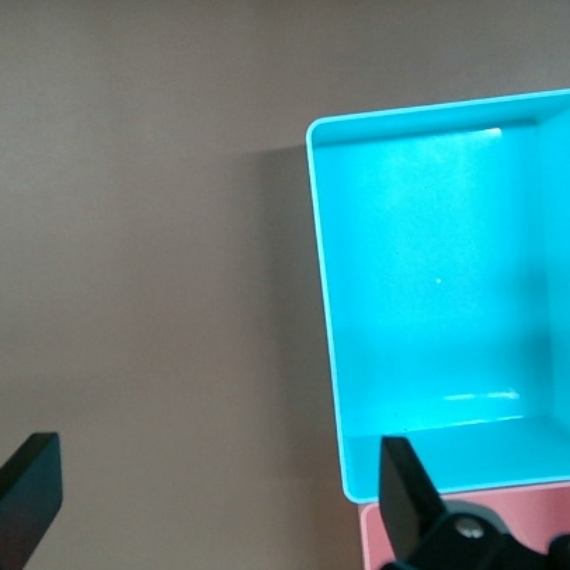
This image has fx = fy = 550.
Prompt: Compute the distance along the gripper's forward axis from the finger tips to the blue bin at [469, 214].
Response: 37.0 cm

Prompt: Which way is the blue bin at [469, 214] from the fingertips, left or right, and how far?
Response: Right 21.7 cm

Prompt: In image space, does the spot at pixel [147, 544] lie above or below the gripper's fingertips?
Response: Below

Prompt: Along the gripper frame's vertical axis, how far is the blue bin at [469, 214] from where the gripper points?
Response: Up 5.3 cm

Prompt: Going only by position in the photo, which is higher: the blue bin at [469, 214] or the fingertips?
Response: The blue bin at [469, 214]

